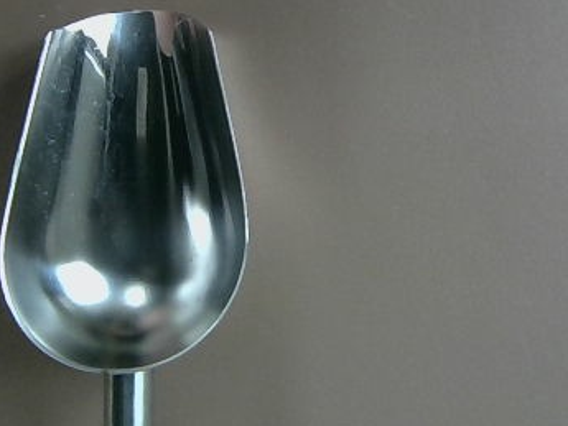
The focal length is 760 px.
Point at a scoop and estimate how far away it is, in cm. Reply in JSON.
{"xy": [122, 216], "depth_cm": 31.6}
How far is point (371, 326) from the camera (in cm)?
33.6
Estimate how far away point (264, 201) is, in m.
0.34
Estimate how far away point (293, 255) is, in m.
0.34
